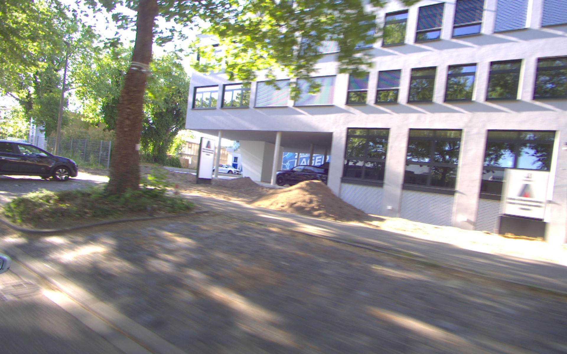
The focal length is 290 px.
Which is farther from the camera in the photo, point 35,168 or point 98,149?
point 98,149

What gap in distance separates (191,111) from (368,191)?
1670 cm

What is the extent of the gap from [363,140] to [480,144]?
8.30 m

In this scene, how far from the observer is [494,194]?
46.2 ft

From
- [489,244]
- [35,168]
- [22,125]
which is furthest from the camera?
[22,125]

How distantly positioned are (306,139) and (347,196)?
6.65 meters

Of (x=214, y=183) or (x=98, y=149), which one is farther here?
(x=98, y=149)

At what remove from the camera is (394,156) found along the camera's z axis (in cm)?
1648

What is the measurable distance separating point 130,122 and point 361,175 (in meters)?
13.6

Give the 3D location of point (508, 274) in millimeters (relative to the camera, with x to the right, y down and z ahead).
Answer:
(3862, 1482, 5023)

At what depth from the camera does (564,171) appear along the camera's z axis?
505 inches

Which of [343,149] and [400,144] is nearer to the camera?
[400,144]

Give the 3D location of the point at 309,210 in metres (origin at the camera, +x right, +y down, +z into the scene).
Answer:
(0.83, 0.83, 9.95)

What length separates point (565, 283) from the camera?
190 inches

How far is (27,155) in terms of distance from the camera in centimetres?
1140

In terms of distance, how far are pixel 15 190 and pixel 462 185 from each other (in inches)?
722

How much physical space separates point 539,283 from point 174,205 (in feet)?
25.1

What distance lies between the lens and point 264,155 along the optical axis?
28.2m

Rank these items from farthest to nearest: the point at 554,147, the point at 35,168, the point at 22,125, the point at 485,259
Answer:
the point at 22,125
the point at 554,147
the point at 35,168
the point at 485,259

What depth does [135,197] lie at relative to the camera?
714cm

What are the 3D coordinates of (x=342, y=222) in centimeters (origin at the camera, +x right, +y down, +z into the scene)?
(174, 110, 878)

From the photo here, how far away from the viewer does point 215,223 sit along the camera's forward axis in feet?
23.4

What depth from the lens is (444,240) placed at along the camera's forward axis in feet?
26.6
